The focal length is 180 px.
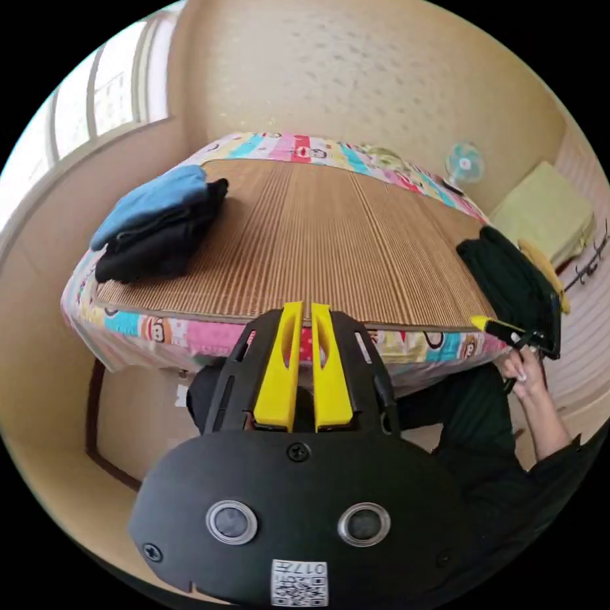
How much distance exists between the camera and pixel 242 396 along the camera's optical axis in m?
0.066

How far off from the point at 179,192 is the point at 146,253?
5.42 inches

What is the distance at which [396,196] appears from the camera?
64.8 cm

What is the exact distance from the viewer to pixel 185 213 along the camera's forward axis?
28.0 centimetres

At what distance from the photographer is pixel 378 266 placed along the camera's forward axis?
39.1 centimetres

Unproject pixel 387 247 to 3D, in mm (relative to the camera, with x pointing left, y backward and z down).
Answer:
(-209, -433, -145)

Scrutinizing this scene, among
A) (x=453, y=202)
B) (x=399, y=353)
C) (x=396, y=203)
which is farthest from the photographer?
(x=453, y=202)

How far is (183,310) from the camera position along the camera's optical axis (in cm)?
28.2

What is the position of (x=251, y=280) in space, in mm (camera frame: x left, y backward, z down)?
(99, -333, -46)

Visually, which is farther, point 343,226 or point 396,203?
point 396,203

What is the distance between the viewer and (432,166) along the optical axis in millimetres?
1080

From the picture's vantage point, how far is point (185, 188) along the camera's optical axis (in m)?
0.289

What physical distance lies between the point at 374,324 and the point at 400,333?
57 mm

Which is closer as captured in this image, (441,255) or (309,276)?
(309,276)

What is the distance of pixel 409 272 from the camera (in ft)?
1.309

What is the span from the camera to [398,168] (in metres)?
0.924

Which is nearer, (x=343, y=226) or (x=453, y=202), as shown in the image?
(x=343, y=226)

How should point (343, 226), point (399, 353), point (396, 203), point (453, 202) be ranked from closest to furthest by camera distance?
point (399, 353) < point (343, 226) < point (396, 203) < point (453, 202)

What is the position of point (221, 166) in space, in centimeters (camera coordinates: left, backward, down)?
(36.4, -63.4, -60.5)

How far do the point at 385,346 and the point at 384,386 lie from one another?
10.23 inches

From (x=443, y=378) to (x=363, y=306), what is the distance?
0.403 meters

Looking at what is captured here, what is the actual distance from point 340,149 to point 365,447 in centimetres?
141.5

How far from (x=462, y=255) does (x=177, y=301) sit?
0.812 m
